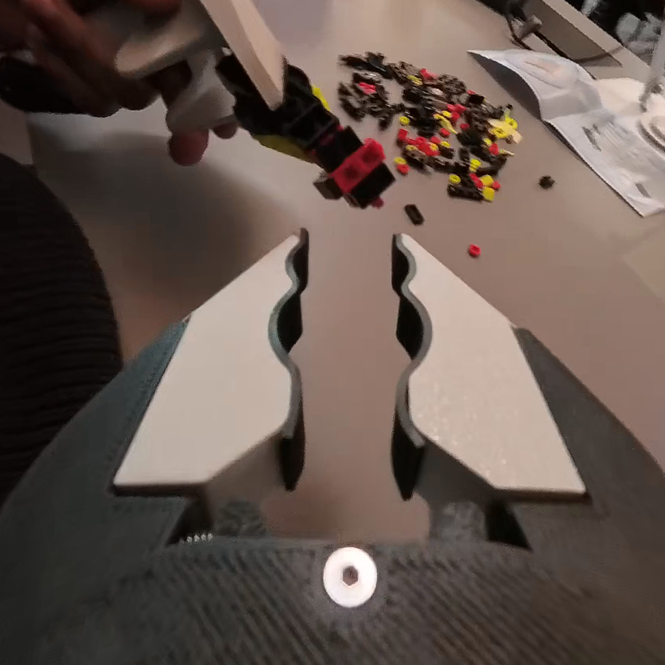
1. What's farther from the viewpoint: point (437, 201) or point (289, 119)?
Point (437, 201).
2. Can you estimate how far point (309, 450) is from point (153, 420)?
Approximately 14 centimetres.
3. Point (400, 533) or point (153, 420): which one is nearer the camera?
Point (153, 420).
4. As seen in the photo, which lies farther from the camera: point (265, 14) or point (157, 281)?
Point (265, 14).
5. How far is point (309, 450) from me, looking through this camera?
Approximately 21 centimetres.
